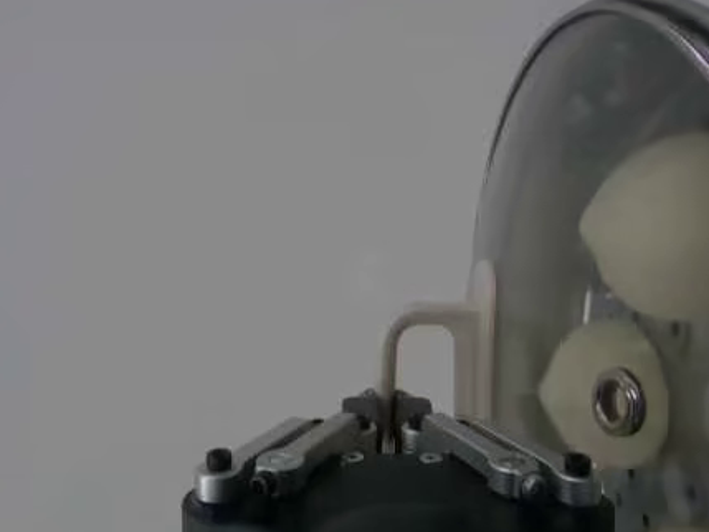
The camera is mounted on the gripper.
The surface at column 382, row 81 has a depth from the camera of 0.570 m.
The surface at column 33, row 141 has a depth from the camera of 0.544 m.
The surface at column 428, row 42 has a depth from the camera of 0.573 m.
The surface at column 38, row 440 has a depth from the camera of 0.528 m.
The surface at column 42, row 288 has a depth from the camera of 0.537 m.
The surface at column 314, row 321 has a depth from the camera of 0.545 m.
